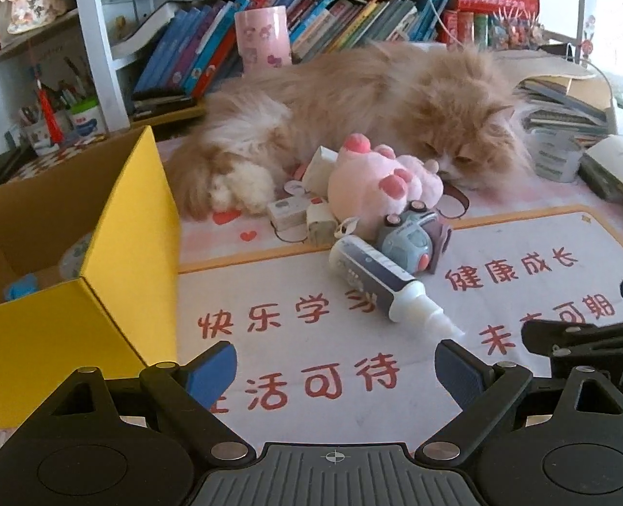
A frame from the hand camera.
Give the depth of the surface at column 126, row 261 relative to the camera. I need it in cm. About 19.0 cm from the camera.
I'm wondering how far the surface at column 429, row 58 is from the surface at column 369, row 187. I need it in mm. Roughly 249 mm.
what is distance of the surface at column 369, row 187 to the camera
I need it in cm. Looks like 27.1 cm.
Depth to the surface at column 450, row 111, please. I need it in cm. The camera is 33.8 cm from the surface at column 450, row 111.
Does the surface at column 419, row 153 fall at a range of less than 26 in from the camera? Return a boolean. true
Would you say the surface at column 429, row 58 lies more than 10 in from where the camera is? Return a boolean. true
